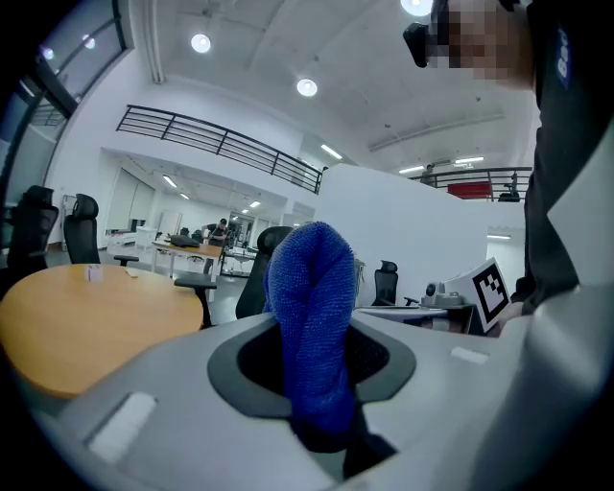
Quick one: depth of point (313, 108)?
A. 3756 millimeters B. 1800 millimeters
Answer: A
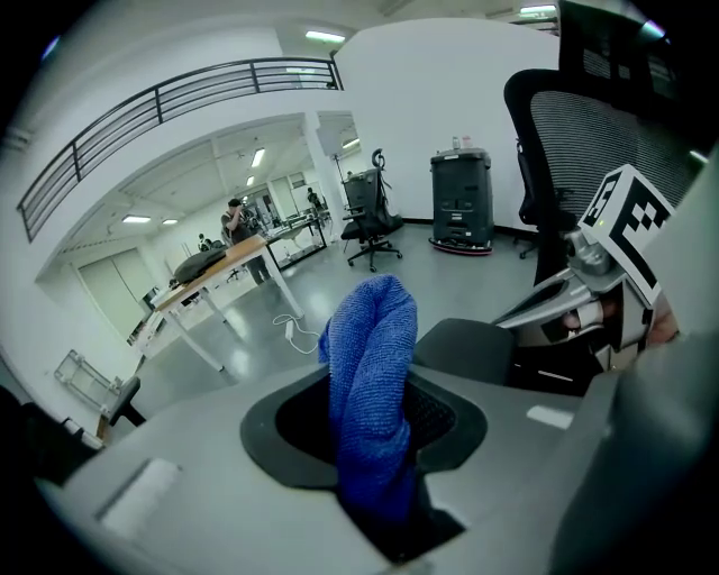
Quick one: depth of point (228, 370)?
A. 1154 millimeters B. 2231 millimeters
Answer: A
